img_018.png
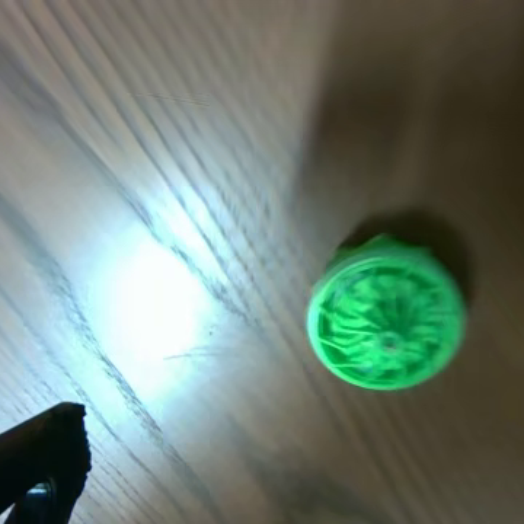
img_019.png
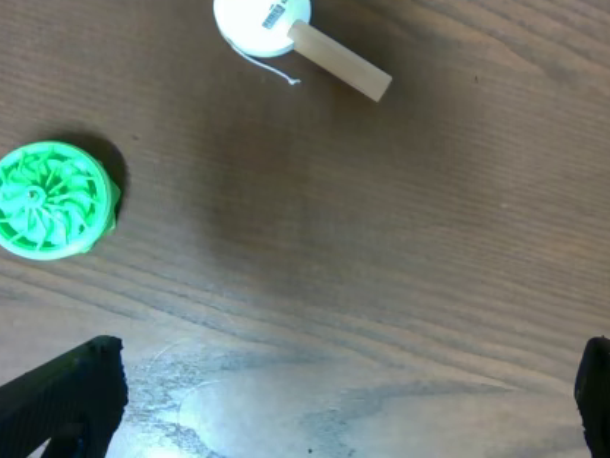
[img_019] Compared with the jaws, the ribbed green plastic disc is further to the left in the image.
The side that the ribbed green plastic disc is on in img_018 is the right.
